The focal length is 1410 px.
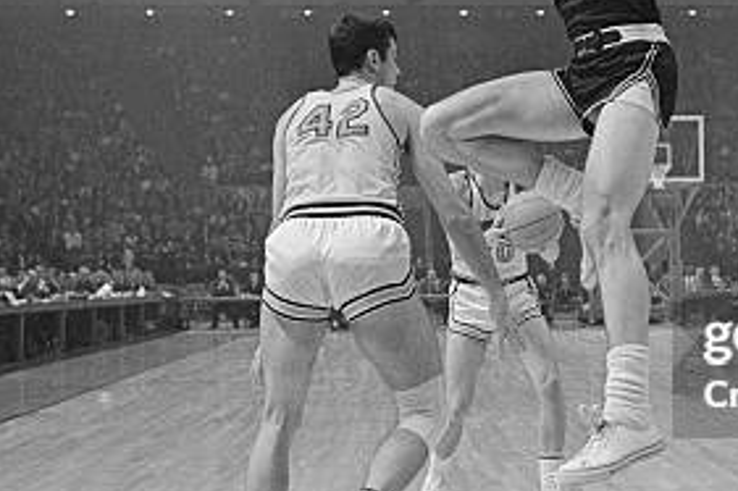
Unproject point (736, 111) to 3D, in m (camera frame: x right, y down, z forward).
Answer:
(7.70, -2.80, 28.86)

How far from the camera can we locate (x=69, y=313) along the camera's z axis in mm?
19233

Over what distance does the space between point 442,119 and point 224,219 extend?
78.0ft

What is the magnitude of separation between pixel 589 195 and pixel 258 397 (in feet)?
26.7

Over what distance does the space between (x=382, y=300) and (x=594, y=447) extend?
2.26 ft

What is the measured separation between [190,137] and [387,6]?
5000 millimetres

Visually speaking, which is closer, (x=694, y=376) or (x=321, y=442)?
(x=321, y=442)

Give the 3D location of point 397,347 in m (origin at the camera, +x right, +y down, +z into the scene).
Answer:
(0.08, 0.27, 3.82)

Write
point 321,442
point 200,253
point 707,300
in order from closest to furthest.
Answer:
point 321,442
point 707,300
point 200,253

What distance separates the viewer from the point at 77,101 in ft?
98.0

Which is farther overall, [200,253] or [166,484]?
[200,253]

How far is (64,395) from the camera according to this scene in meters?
12.1

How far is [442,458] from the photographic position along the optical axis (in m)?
6.01

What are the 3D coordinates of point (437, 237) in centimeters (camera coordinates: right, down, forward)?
(135, -16, 2789)

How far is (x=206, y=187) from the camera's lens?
28487 millimetres

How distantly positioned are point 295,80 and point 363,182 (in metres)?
25.8

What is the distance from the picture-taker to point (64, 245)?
26277 mm

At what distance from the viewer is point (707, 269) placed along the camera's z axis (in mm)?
25079

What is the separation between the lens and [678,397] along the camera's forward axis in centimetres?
1160

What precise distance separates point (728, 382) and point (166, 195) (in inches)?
672

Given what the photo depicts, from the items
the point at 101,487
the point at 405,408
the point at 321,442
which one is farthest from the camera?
the point at 321,442

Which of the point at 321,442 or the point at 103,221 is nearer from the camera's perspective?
the point at 321,442

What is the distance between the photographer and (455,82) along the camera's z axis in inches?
1145
